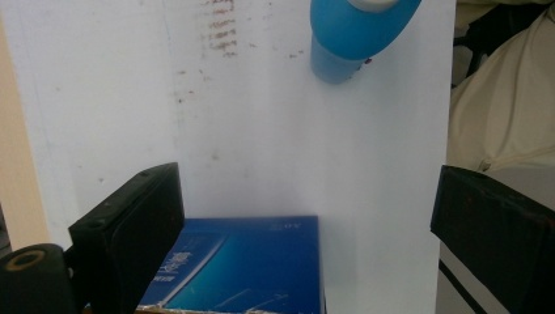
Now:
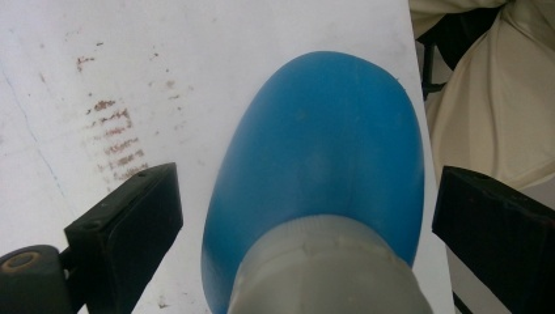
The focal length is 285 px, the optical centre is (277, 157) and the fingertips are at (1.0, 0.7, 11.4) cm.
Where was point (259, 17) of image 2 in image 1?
out of view
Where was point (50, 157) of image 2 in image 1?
[170, 21]
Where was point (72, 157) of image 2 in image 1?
[185, 25]
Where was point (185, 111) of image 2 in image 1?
[273, 7]
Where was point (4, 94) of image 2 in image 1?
out of view
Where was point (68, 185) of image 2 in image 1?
[176, 45]
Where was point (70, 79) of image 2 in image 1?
out of view
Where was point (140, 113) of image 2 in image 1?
[242, 1]
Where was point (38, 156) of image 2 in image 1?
[162, 19]
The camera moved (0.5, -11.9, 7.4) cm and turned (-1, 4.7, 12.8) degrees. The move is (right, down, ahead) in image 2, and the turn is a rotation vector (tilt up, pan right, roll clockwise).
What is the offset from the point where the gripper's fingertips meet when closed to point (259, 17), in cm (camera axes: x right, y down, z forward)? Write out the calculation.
Same point in image 1: out of view, so can't triangulate
Estimated depth ≈ 21.3 cm
Right of the camera = (x - centre x) * depth / focal length = (259 - 277) * 21.3 / 285 = -1.3 cm
Down from the camera = (y - centre y) * depth / focal length = (17 - 157) * 21.3 / 285 = -10.5 cm
Offset = (right, down, depth) - fingertips = (-1.3, -10.5, 21.3) - (1.0, 0.7, 11.4) = (-2.3, -11.2, 9.9) cm
Would the fingertips close on that exact spot? no
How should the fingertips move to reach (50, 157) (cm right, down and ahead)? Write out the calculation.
Same point in image 1: (170, 21)
Lens distortion: small
Corrected for the turn = (170, 21) rotated by (1, -4.7, -12.8) degrees = (112, 40)
Parallax in y = 40 - 157 = -117 px
Pixels from centre = 40 - 157 = -117 px
Depth = (focal length * move down - pixels from centre * move ahead) / parallax = (285 * (-11.9) - (-117) * 7.4) / (-117) = (-3391.5 - (-865.8)) / (-117) = -2525.7 / (-117) = 21.6 cm
Right of the camera ≈ -17.4 cm
Down from the camera ≈ 0.0 cm
Offset = (right, down, depth) - fingertips = (-17.4, 0.0, 21.6) - (1.0, 0.7, 11.4) = (-18.4, -0.7, 10.2) cm
Would the fingertips close on that exact spot? no
